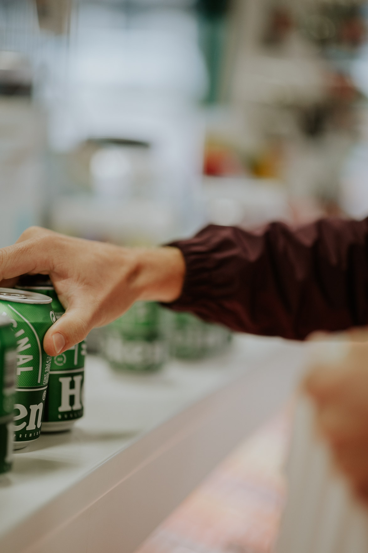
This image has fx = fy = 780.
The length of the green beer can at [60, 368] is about 12.2 centimeters.
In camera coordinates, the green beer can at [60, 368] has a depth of 61.1 centimeters.
